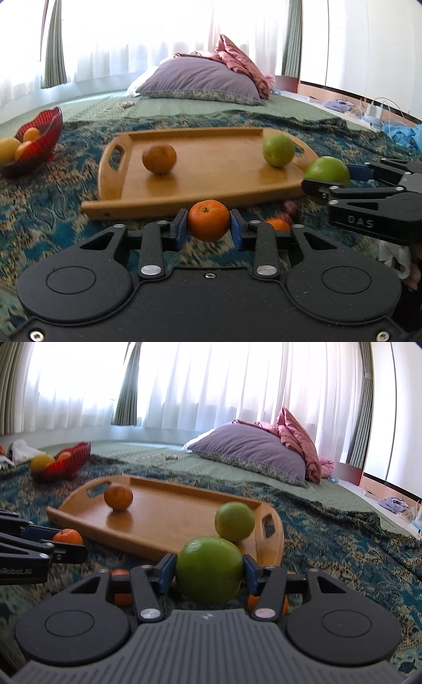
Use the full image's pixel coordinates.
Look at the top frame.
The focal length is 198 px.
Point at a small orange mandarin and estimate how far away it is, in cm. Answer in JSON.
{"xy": [208, 219], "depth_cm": 12.3}
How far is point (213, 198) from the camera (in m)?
0.220
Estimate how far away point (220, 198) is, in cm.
22.1
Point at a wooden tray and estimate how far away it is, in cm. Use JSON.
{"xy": [211, 184], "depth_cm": 27.5}
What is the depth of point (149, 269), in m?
0.060
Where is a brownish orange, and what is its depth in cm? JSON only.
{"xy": [159, 158], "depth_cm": 26.0}
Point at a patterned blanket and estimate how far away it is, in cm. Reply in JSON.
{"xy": [53, 210], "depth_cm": 20.0}
